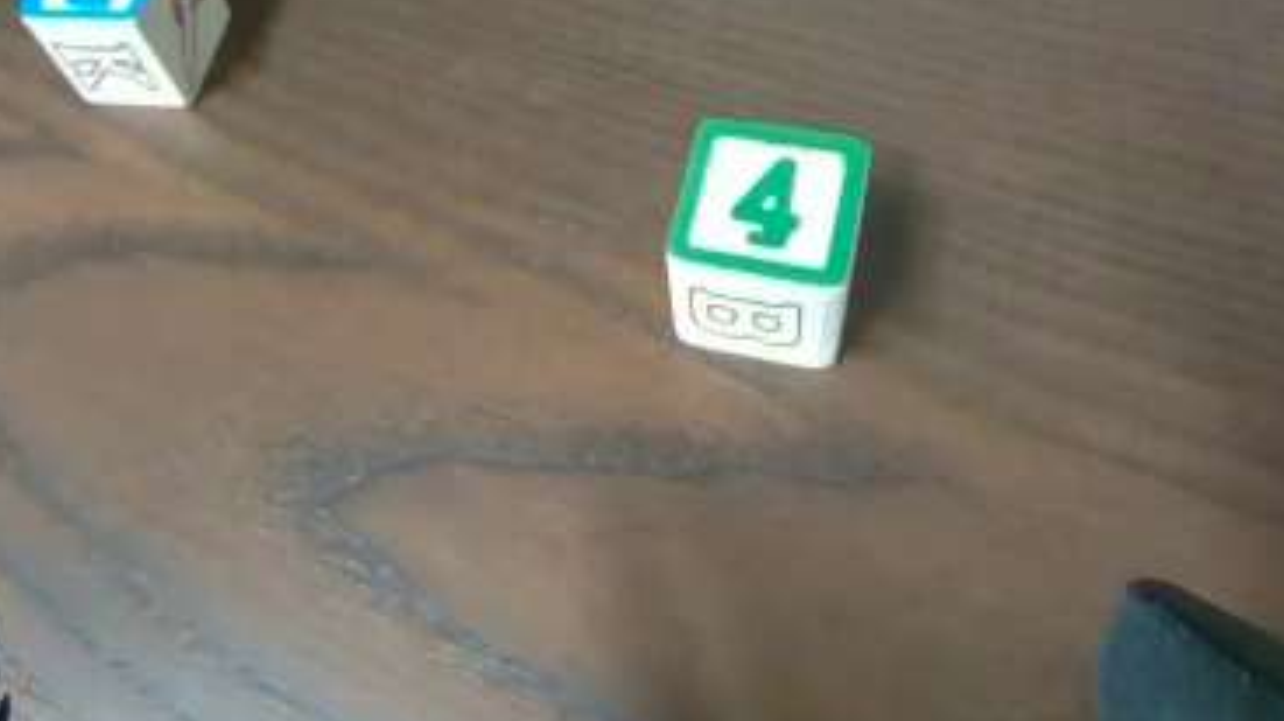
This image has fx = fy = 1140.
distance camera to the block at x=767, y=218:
187mm
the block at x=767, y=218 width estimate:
29mm
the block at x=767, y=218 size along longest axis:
42mm
